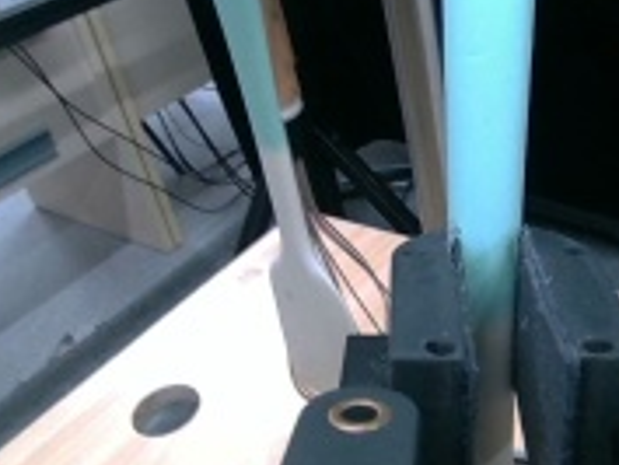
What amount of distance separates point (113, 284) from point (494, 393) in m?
1.71

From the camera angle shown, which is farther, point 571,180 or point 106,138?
point 106,138

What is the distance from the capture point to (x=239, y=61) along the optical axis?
212 mm

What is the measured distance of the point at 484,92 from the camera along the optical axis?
9.0cm

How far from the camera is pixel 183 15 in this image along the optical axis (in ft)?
5.54

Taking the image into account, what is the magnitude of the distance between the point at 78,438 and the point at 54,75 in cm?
111.0

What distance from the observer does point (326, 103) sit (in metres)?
1.64

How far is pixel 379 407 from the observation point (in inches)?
2.74

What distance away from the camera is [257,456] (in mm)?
502

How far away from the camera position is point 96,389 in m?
0.59

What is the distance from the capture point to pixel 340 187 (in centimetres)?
182.3

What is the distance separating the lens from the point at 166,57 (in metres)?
1.69

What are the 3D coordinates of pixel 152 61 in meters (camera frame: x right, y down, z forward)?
(-0.324, -0.360, 1.665)

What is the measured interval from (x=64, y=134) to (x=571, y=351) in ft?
5.24

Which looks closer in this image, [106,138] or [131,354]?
[131,354]

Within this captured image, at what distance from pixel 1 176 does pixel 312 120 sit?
596 millimetres

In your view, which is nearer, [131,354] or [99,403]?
[99,403]

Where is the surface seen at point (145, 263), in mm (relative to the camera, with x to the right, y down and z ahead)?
(-369, 73, 1801)

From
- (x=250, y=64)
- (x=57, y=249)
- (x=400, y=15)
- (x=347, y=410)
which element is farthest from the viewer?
(x=57, y=249)

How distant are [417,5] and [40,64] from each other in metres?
1.39

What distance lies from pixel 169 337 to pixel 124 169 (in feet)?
3.71

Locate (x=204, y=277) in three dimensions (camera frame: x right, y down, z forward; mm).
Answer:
(-224, 101, 1710)

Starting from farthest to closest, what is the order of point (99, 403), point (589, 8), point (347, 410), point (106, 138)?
1. point (106, 138)
2. point (589, 8)
3. point (99, 403)
4. point (347, 410)
